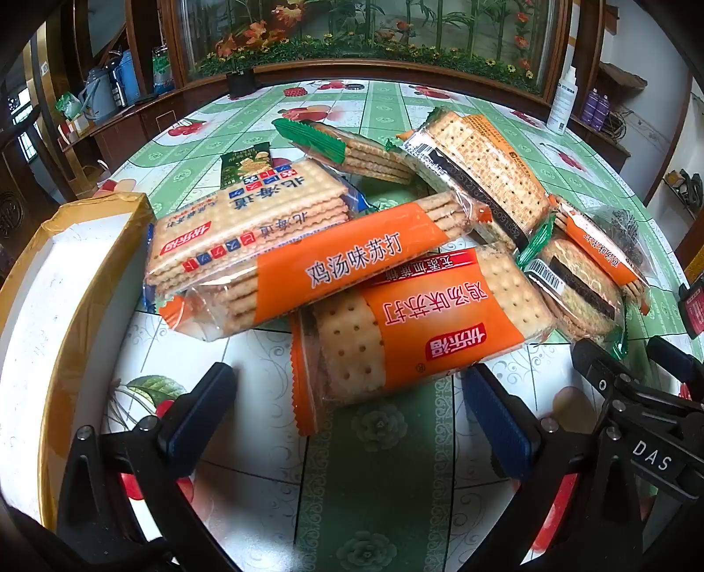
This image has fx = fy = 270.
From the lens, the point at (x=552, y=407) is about 96 millimetres away.
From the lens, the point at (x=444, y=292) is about 106 millimetres away.
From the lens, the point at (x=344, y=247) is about 85 millimetres away.
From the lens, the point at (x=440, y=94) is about 393 millimetres away.
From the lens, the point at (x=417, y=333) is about 96 millimetres away.
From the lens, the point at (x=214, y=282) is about 73 millimetres away.
